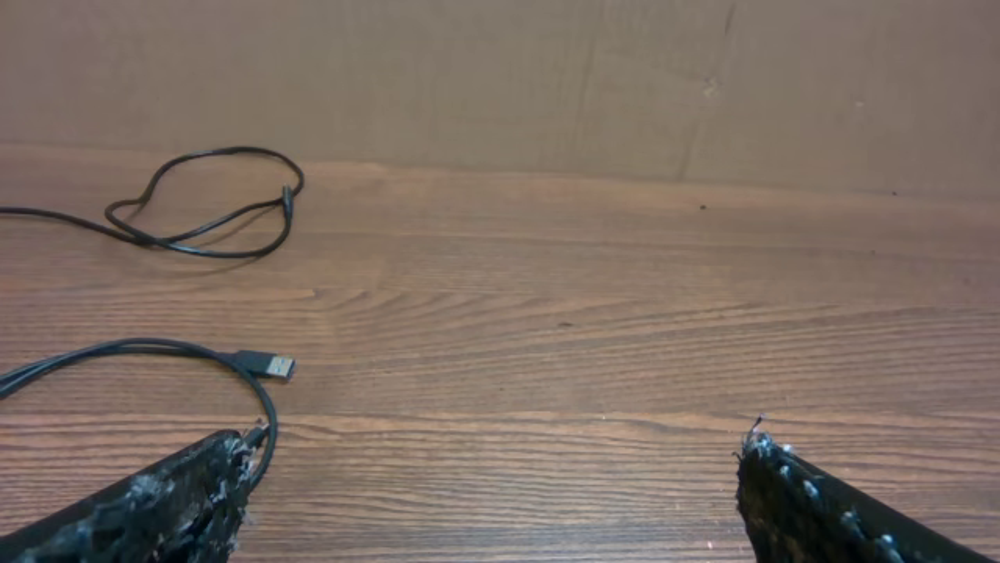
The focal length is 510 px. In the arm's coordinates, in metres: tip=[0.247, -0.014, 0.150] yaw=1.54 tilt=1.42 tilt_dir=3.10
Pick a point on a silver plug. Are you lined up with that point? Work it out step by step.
Silver plug: pixel (278, 368)
Where the gripper would land, going straight down: below the image
Gap right in the image: about -0.125 m
Gap up in the image: about 0.171 m
Image right, in the arm's axes = (cos(yaw), sin(yaw)) = (cos(1.54), sin(1.54)) = (0.031, 1.000)
Image up, in the arm's axes = (-sin(yaw), cos(yaw)) = (-1.000, 0.031)
Move = gap right * image right + gap up * image up = -0.125 * (0.031, 1.000) + 0.171 * (-1.000, 0.031) = (-0.175, -0.120) m
Goal = tip + move = (0.247, -0.014) + (-0.175, -0.120) = (0.072, -0.134) m
Distance to move = sqrt((-0.175)^2 + (-0.120)^2) = 0.212 m
Lined up (within 0.02 m)? 0.212 >= 0.02, so no
